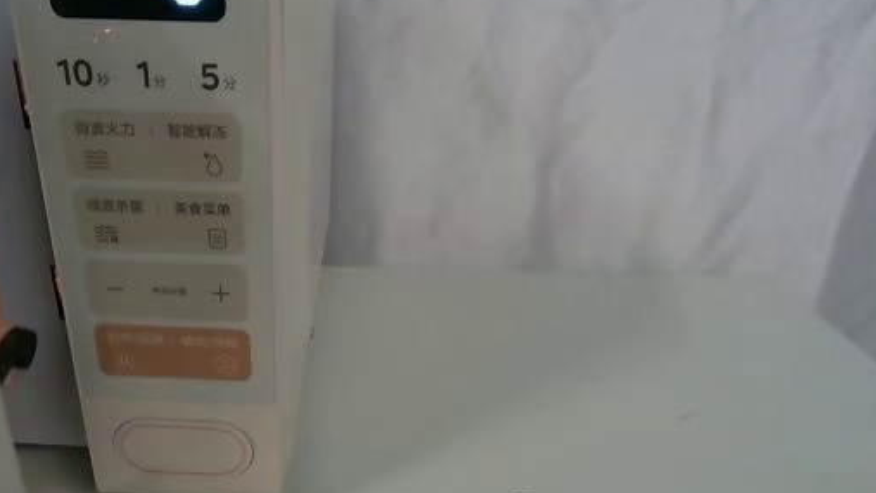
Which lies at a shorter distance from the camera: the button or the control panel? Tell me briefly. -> The control panel, it seems.
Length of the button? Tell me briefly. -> 0.058 m or so.
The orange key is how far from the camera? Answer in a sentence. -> I'd estimate 0.259 m.
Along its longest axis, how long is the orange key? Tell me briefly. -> Looks like 0.059 m.
